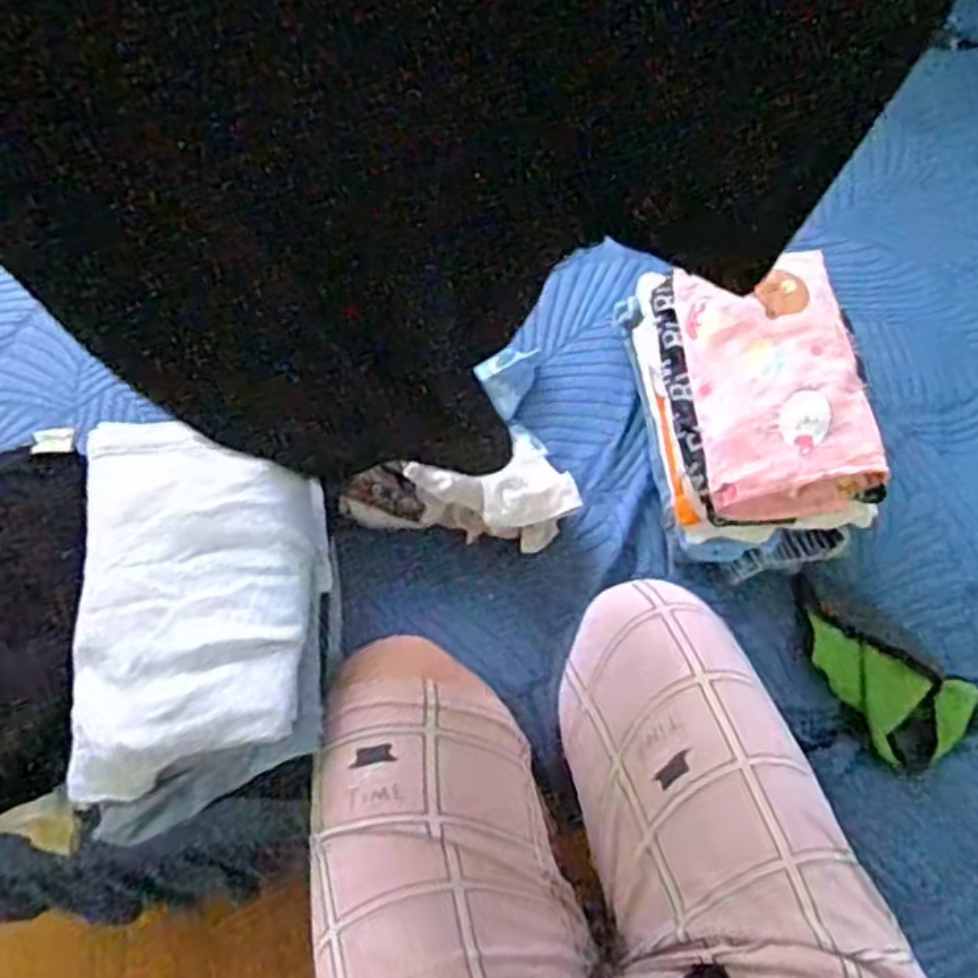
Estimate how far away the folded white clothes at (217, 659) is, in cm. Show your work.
Edges: (155, 423), (132, 846)
Actual size ~ 31.4 cm
Size in the image = sqrt((155 - 132)**2 + (846 - 423)**2) = 424 px
Focal length ~ 910 px
Distance = focal length * actual size / size in the image = 910 * 31.4 / 424 = 67.4 cm
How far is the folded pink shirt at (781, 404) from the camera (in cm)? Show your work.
Edges: (781, 257), (830, 523)
Actual size ~ 21.9 cm
Size in the image = sqrt((830 - 781)**2 + (523 - 257)**2) = 270 px
Distance = focal length * actual size / size in the image = 910 * 21.9 / 270 = 73.8 cm
